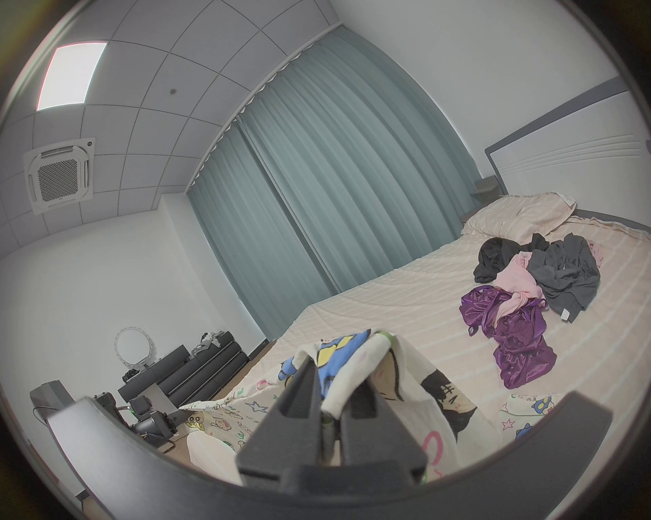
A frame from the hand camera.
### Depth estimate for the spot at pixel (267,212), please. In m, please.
The camera is 1.93m from the spot at pixel (267,212).

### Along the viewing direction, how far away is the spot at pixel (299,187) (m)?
It's 1.71m away.

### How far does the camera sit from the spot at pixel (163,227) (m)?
Estimated at 2.24m.

